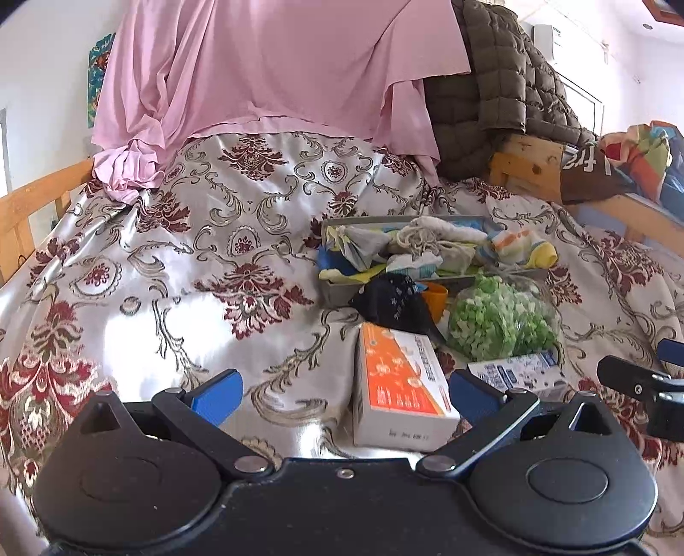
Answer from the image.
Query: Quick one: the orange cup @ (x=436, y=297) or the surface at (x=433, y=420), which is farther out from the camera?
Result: The orange cup @ (x=436, y=297)
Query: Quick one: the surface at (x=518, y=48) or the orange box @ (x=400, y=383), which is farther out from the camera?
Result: The surface at (x=518, y=48)
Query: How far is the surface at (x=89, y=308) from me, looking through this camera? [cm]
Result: 22.1 cm
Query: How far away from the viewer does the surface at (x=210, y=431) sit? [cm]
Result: 7.2 cm
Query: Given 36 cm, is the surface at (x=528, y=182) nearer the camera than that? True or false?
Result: False
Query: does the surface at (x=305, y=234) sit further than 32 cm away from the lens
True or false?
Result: True
